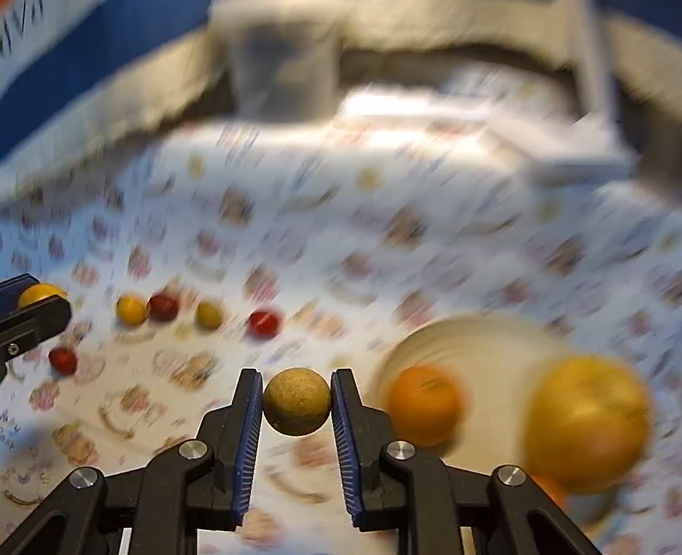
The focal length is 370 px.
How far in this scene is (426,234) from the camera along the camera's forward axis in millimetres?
264

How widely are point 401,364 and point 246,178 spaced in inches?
6.87

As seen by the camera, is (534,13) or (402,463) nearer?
(402,463)

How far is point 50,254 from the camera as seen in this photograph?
0.335m

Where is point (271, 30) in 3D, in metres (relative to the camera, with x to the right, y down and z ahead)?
(-0.041, -0.165, 0.202)

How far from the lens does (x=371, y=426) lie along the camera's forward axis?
0.087m

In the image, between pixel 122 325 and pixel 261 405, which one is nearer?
pixel 261 405

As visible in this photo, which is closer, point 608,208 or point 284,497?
point 284,497

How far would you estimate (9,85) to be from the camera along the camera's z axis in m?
0.192

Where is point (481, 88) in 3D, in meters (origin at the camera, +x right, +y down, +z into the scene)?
(0.134, -0.172, 0.290)

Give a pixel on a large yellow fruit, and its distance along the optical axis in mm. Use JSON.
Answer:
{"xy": [587, 423], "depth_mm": 145}

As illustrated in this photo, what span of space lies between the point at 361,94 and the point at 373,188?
0.089 m

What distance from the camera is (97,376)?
0.235 metres

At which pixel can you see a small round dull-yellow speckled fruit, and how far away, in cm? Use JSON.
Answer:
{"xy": [297, 400], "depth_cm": 10.8}

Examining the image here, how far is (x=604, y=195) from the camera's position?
0.705 feet

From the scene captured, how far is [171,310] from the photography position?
11.22 inches

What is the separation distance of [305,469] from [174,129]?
0.889 ft

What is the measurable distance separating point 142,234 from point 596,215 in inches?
15.42

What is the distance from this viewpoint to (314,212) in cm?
27.0
